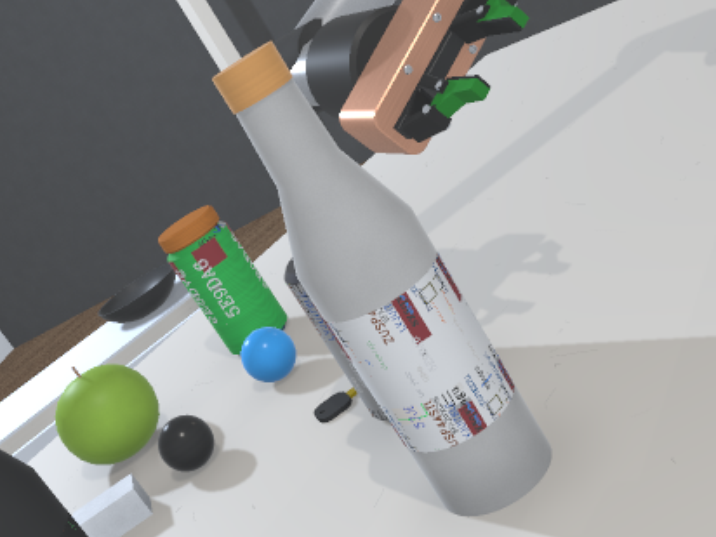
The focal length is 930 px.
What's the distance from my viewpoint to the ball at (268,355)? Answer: roughly 27.4 in
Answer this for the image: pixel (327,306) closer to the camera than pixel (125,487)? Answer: yes
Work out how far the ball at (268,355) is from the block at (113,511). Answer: roughly 6.2 in
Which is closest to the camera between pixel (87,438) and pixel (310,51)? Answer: pixel (310,51)
